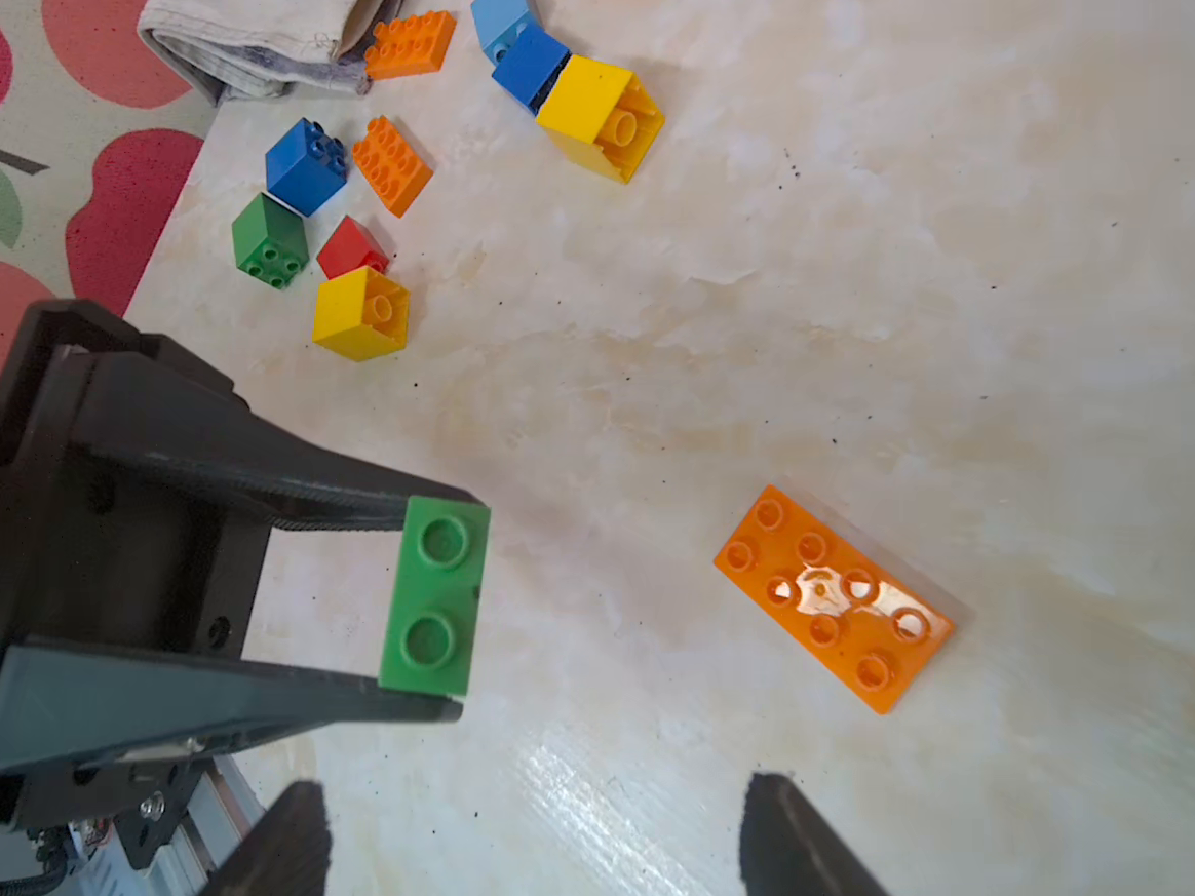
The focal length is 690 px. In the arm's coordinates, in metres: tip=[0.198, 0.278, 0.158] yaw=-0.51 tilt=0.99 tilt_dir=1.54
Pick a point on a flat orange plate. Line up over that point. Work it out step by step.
Flat orange plate: pixel (837, 597)
Spot straight below the gripper: (813, 768)
Offset right in the picture ≈ 0.016 m
Offset up in the picture ≈ 0.046 m
Picture right, in the arm's axes = (cos(yaw), sin(yaw)) = (cos(-0.51), sin(-0.51)) = (0.873, -0.488)
Picture up, in the arm's axes = (-sin(yaw), cos(yaw)) = (0.488, 0.873)
Move = offset right * picture right + offset up * picture up = 0.016 * (0.873, -0.488) + 0.046 * (0.488, 0.873) = (0.036, 0.032) m
Goal = tip + move = (0.198, 0.278) + (0.036, 0.032) = (0.234, 0.310) m
Distance to move = sqrt(0.036^2 + 0.032^2) = 0.048 m
Lined up to begin with (within 0.02 m)? 0.048 >= 0.02, so no
